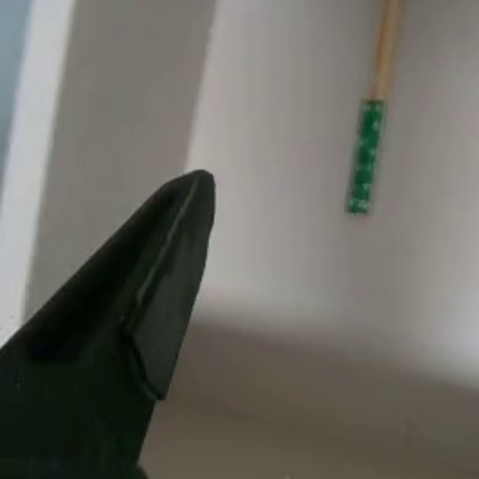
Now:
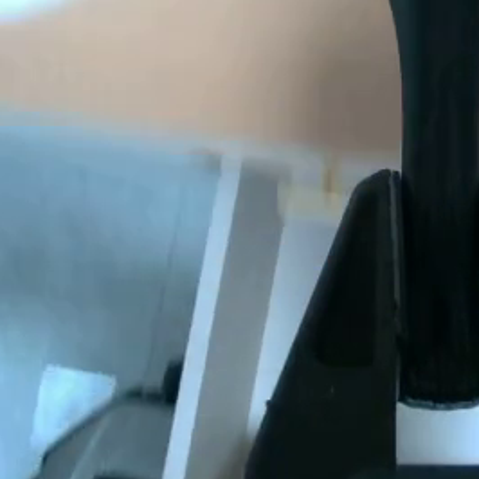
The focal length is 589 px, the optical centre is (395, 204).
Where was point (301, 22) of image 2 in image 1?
out of view
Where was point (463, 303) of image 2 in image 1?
moved
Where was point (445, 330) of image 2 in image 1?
moved
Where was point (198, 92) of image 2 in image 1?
out of view
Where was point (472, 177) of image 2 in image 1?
on the gripper
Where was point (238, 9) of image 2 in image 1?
out of view
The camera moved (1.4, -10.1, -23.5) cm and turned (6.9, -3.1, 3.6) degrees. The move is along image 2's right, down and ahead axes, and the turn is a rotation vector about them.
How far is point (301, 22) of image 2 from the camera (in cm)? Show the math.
Same point in image 1: out of view, so can't triangulate
Depth ~ 22.2 cm
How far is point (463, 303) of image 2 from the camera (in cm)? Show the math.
Same point in image 1: it moved, so can't triangulate
Depth ~ 11.3 cm
